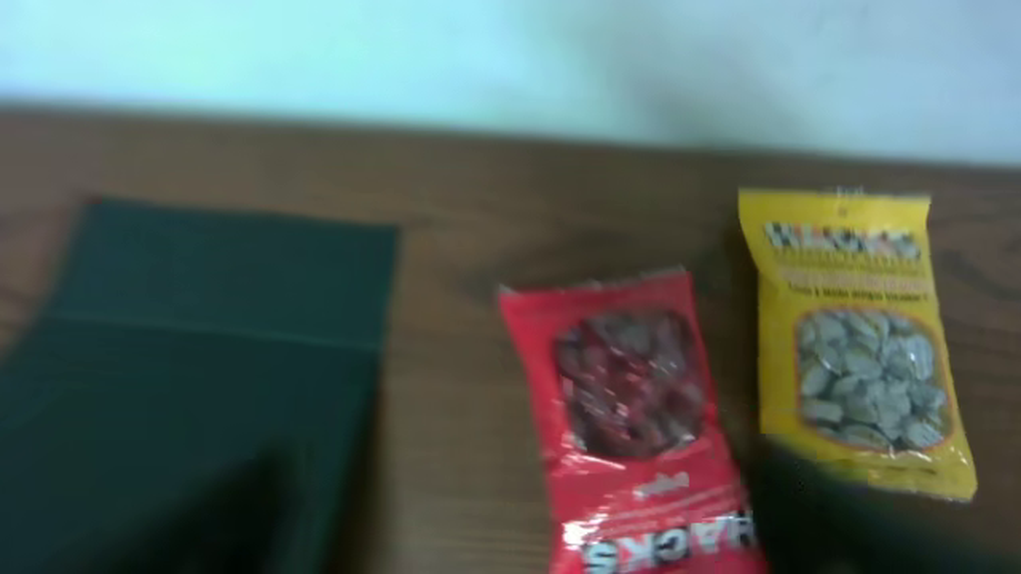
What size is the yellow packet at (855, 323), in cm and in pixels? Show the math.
True size ≈ 16.6 cm
Opposite edges: (842, 194), (872, 484)
Size in pixels = √((872 − 842)² + (484 − 194)²) = 292 px
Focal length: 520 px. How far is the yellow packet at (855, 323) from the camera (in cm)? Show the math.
Depth = focal length × true size ÷ size in pixels = 520 × 16.6 ÷ 292 = 29.6 cm
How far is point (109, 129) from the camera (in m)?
0.333
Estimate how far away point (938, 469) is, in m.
0.262
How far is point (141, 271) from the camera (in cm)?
30.1
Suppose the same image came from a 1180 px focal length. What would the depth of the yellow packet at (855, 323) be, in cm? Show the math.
Depth = focal length × true size ÷ size in pixels = 1180 × 16.6 ÷ 292 = 67.1 cm
